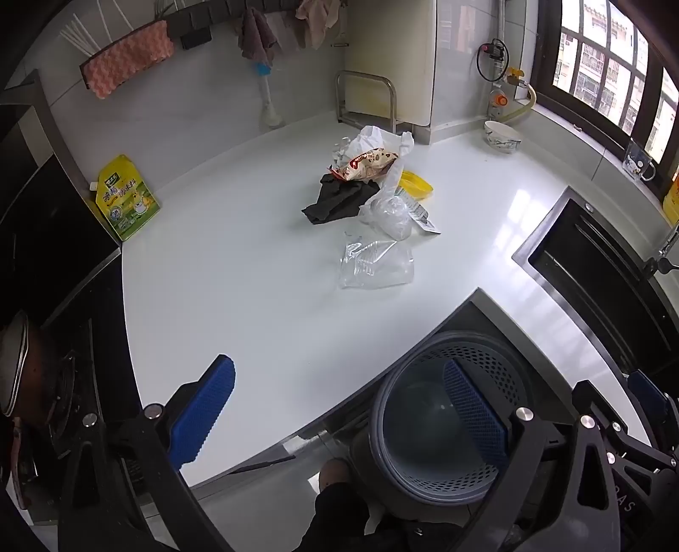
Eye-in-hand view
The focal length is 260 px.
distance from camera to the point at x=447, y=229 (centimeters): 38.8
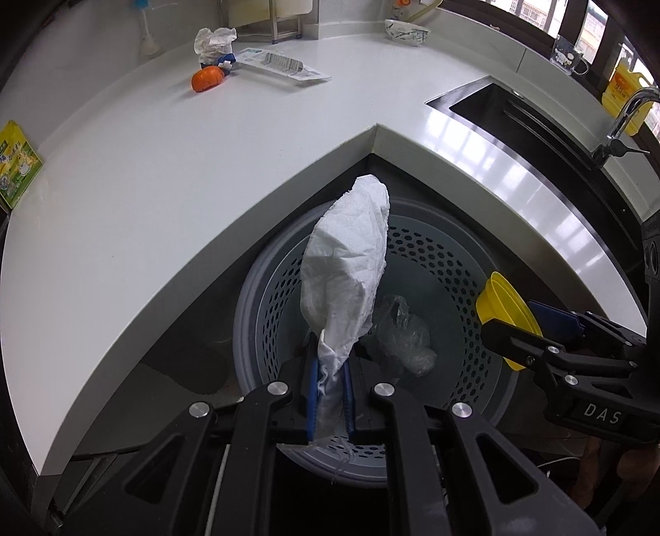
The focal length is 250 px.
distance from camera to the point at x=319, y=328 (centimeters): 10.1
